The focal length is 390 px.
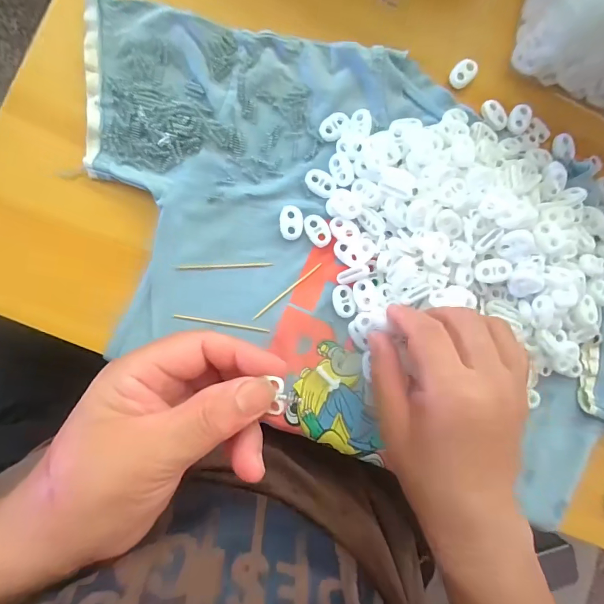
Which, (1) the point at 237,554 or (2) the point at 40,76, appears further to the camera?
(2) the point at 40,76

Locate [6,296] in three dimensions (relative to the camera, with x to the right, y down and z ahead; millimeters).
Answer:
(-187, -4, 248)

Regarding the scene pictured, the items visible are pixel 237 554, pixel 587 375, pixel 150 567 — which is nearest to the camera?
pixel 150 567

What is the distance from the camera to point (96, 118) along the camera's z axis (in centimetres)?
24.6

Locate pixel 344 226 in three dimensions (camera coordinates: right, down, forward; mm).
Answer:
(28, -50, 261)

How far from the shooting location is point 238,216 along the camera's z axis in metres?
0.262

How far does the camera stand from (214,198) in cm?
25.8

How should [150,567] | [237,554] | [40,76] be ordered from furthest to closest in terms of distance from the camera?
[40,76], [237,554], [150,567]

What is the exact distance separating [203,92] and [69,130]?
93 mm

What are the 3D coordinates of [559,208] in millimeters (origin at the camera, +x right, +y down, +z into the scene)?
(169, -61, 257)

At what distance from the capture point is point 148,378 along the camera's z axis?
0.171 meters

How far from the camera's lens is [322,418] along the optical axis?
0.266 meters

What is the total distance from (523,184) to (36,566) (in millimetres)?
329

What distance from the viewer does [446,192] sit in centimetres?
25.3

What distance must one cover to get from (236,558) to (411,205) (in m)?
0.225

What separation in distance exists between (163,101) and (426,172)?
176 mm

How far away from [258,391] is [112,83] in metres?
0.220

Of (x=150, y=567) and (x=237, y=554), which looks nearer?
(x=150, y=567)

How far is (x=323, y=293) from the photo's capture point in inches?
10.44

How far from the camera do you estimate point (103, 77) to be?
0.819 feet

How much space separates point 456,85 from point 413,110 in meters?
0.038

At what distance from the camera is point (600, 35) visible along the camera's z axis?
0.757 feet
